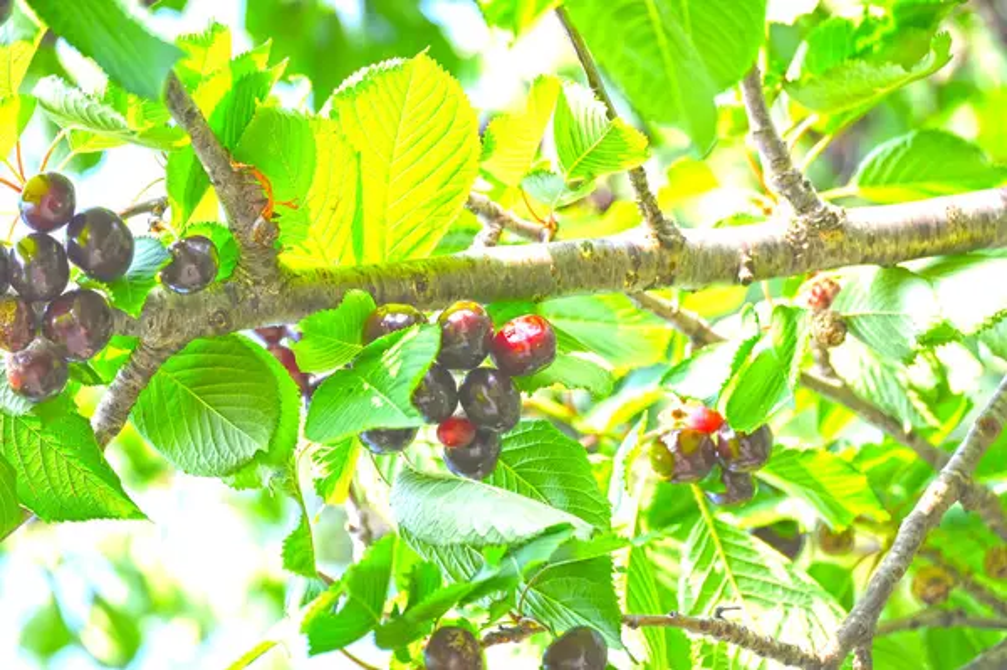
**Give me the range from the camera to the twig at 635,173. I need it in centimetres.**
60.4 centimetres

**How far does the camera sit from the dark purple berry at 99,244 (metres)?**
0.522 metres

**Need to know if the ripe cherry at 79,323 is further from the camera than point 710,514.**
nope

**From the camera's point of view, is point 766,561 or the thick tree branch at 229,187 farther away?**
point 766,561

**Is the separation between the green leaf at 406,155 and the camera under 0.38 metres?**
nope

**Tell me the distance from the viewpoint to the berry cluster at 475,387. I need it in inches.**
21.8 inches

